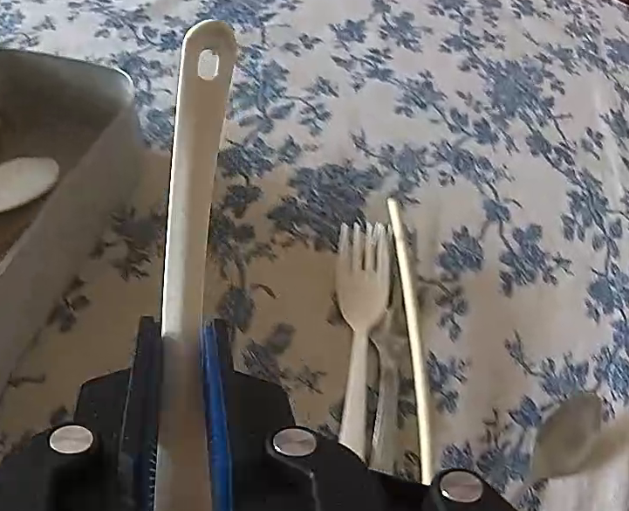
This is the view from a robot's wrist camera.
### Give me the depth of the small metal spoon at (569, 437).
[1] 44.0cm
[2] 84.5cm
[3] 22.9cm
3

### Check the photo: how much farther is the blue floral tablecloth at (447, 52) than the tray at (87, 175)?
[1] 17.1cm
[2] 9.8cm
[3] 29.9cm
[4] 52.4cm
1

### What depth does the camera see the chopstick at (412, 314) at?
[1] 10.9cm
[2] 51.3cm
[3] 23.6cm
3

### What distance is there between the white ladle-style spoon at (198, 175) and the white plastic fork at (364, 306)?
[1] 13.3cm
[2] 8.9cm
1

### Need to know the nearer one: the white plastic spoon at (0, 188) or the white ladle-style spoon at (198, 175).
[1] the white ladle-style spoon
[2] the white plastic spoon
1

